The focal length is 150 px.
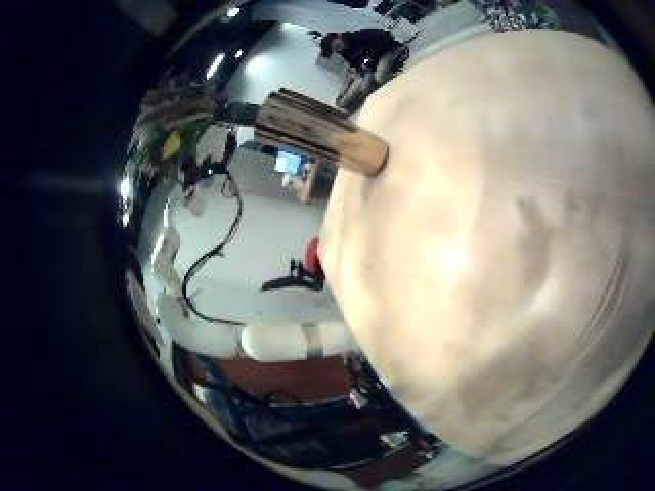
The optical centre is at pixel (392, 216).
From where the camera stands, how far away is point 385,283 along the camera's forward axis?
257mm

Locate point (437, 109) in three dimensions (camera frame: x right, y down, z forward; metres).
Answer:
(0.077, -0.194, 0.239)

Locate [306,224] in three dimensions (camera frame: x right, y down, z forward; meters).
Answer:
(-1.593, 0.141, 2.537)

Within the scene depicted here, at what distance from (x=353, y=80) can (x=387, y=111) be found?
12.909 ft

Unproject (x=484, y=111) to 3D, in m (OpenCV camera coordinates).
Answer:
(0.123, -0.144, 0.166)

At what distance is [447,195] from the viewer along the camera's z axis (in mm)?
196

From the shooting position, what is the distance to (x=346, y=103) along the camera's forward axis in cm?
285.9

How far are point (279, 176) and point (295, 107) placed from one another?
2854 millimetres

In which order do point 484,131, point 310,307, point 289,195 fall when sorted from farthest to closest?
point 289,195 > point 310,307 > point 484,131

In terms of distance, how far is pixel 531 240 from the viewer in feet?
0.362

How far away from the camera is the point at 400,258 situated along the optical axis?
0.794 feet

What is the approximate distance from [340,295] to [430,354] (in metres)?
0.325

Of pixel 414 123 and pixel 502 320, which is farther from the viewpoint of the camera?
pixel 414 123

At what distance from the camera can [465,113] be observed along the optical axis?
0.617ft

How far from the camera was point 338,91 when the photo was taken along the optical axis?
325.5 centimetres

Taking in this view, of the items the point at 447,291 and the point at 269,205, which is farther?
the point at 269,205

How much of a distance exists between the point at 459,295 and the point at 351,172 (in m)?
0.501

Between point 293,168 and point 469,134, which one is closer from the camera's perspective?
point 469,134

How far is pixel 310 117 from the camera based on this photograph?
0.239 metres

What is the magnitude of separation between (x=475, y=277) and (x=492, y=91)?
0.252 meters

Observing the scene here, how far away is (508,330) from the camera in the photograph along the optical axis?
10.4 centimetres

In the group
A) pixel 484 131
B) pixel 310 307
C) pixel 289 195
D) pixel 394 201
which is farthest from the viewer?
pixel 289 195

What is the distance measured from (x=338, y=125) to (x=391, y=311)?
366 mm
